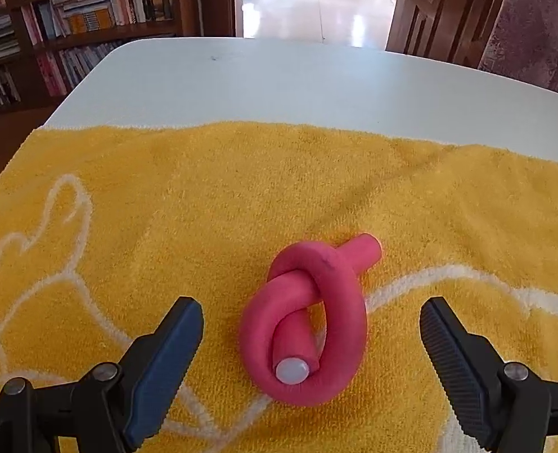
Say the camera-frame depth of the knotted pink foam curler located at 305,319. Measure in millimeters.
Close to 127 mm.
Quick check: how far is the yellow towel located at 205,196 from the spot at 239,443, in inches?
Best guess: 4.8 in.
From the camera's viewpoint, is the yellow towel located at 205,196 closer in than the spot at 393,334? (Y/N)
N
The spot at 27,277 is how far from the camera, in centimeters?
The camera is 14.8 cm from the spot at 27,277.
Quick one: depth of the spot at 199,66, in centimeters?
27.6 cm or so.
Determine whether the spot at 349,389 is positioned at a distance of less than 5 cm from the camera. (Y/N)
N
